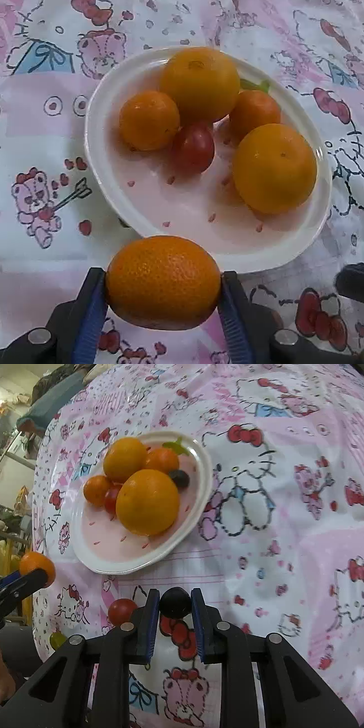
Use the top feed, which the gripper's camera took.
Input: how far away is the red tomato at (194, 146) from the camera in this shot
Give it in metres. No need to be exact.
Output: ~0.21 m
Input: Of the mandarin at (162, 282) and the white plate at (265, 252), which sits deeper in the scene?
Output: the white plate
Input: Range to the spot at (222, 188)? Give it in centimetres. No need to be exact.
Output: ~23 cm
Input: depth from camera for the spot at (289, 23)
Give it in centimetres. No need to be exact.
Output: ~35 cm
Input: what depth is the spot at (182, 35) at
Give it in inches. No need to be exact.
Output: ~11 in
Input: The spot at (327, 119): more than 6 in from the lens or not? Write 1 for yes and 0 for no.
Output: 1
